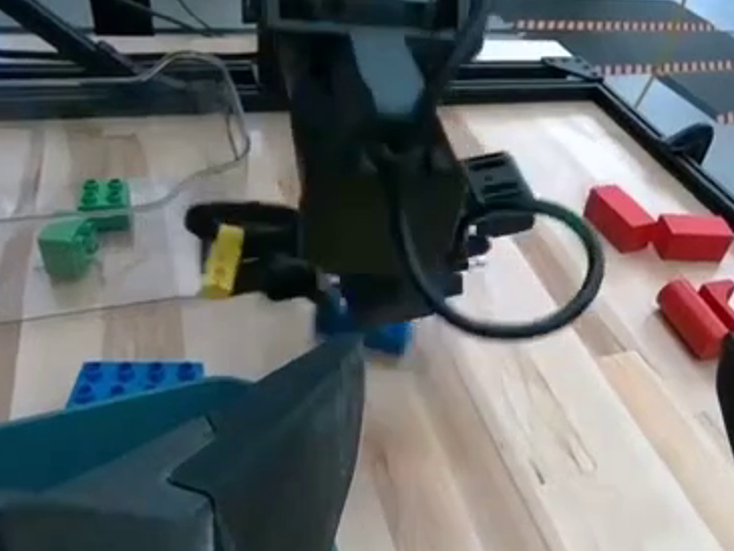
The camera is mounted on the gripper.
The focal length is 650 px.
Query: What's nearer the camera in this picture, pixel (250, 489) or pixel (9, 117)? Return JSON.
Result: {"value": "pixel (250, 489)"}
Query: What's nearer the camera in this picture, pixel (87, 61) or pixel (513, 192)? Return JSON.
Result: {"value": "pixel (513, 192)"}
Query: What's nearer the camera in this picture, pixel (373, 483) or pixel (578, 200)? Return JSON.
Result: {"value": "pixel (373, 483)"}
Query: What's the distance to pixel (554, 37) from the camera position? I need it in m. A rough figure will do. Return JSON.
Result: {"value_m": 3.44}
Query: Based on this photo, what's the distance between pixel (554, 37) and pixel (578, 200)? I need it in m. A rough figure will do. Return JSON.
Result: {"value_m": 3.21}
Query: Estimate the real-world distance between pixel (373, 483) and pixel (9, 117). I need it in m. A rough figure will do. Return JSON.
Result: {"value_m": 0.48}
